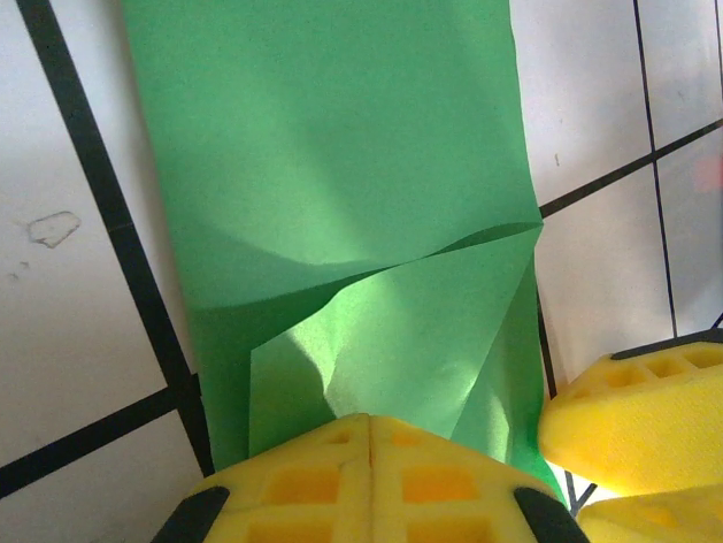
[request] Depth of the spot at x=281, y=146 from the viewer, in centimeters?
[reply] 8.4 cm
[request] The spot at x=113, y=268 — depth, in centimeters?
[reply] 6.7 cm
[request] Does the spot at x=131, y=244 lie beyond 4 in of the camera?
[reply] No
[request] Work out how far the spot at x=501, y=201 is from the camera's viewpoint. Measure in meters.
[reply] 0.124 m
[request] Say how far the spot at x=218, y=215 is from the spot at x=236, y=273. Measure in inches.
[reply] 0.4 in
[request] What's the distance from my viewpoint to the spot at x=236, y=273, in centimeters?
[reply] 7.8 cm
